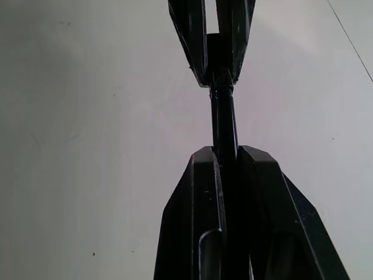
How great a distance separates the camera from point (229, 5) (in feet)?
0.321

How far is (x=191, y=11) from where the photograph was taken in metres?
0.097

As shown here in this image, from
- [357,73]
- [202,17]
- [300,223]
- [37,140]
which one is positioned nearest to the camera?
[300,223]

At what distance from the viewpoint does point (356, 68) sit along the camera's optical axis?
0.879 feet

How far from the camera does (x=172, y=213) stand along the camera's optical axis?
0.066 m

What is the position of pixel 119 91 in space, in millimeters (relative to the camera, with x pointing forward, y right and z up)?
(213, -55, 39)

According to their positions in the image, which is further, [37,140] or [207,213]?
[37,140]

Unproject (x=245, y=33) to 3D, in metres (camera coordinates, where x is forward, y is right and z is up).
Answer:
(0.101, 0.023, 0.041)

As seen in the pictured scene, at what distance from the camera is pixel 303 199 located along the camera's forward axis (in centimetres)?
6.5

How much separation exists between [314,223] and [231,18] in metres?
0.077

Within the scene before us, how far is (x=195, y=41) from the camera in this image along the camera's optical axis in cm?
10.0

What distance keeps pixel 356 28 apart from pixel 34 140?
358 millimetres

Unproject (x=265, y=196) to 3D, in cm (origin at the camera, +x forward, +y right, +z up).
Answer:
(6.3, 1.9, -1.4)

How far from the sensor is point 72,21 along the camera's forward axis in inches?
10.01

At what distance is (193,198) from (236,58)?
6.3cm

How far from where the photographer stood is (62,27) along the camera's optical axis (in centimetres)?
24.8

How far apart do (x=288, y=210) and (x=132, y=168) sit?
132 millimetres

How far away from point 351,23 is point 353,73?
0.090 m

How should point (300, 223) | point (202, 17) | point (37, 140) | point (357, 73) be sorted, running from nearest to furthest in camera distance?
point (300, 223) → point (202, 17) → point (37, 140) → point (357, 73)

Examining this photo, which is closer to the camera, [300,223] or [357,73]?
[300,223]

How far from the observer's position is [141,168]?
7.03 inches

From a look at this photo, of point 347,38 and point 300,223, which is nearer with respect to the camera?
point 300,223

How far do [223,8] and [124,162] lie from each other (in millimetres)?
118
